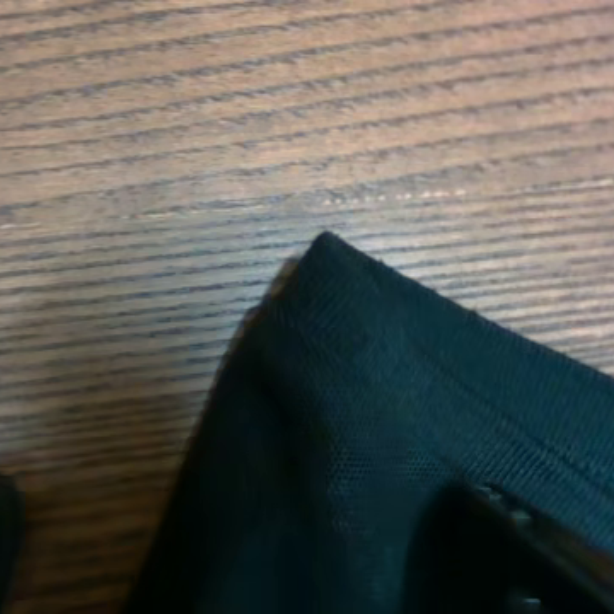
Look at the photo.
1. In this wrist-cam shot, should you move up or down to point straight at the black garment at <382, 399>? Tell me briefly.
Should be up.
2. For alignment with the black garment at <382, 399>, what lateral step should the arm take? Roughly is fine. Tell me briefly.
For the black garment at <382, 399>: 0.03m to the right.
